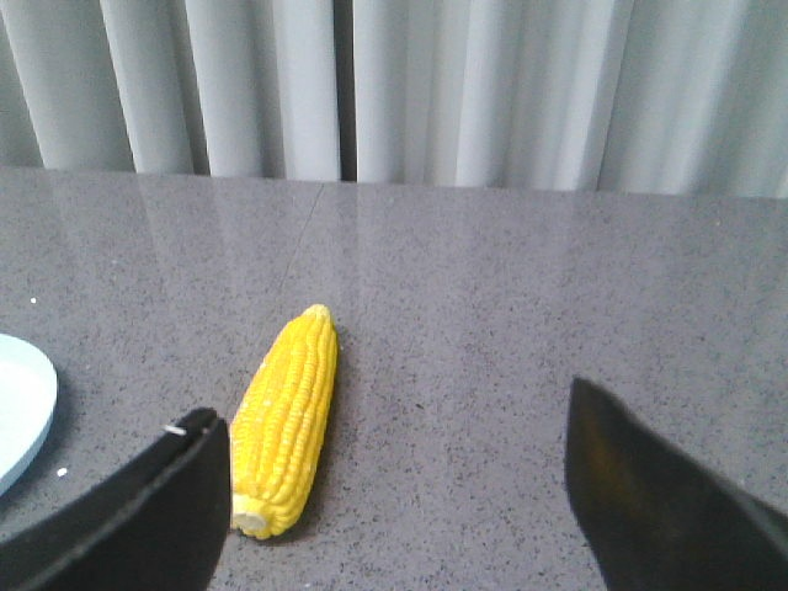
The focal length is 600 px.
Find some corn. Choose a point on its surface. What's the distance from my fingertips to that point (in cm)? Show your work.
Where the fingertips would meet: pixel (405, 447), depth ≈ 11.7 cm
Corn: pixel (287, 419), depth ≈ 32.8 cm
Ahead = object depth - fingertip depth = 32.8 - 11.7 = 21.1 cm
Right of the fingertips ≈ -5.8 cm
Down from the fingertips ≈ 4.3 cm
Total distance = √(ahead² + right² + down²) = √(21.1² + (-5.8)² + 4.3²) = 22.3 cm
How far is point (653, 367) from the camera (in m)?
0.437
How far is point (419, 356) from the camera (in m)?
0.443
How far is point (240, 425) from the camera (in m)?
0.323
